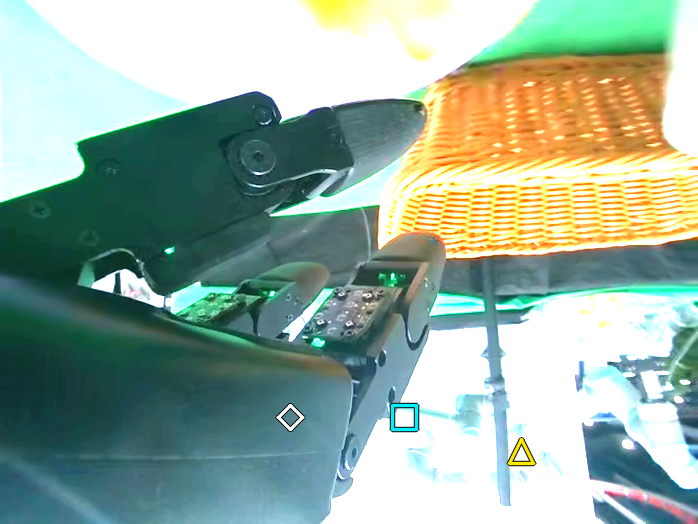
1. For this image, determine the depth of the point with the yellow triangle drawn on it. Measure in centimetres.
The camera is 144.7 cm from the point with the yellow triangle drawn on it.
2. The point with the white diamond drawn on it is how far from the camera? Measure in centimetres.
The depth is 6.7 cm.
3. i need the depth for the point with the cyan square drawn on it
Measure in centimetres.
Its depth is about 139.5 cm.
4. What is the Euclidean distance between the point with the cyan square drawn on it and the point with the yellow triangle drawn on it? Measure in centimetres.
Best guess: 43.8 cm.
